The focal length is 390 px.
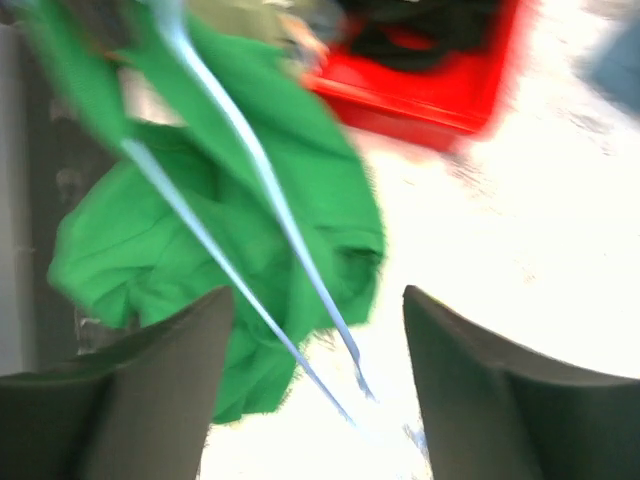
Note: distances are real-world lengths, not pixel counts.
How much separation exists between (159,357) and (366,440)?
0.298m

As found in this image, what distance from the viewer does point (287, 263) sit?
30.8cm

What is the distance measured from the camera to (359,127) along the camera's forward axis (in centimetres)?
39.2

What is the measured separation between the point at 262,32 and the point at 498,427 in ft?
1.046

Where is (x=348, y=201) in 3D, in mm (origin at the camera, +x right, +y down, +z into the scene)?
(25, -39, 355)

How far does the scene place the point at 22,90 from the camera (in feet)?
1.389

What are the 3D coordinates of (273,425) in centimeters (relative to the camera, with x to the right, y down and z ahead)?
(-4.1, 15.7, 33.9)

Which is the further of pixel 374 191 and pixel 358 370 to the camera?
pixel 374 191

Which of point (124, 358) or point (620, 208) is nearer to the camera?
point (124, 358)

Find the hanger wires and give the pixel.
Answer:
(270, 190)

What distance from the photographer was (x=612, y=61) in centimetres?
38.9

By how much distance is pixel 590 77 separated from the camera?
397 millimetres

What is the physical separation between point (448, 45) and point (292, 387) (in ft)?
1.179

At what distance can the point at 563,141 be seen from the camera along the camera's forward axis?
1.265ft

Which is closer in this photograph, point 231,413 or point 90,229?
point 231,413

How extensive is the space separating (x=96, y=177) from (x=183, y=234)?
0.434 ft

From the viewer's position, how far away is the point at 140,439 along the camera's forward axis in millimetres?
73

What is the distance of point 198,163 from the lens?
0.334 m
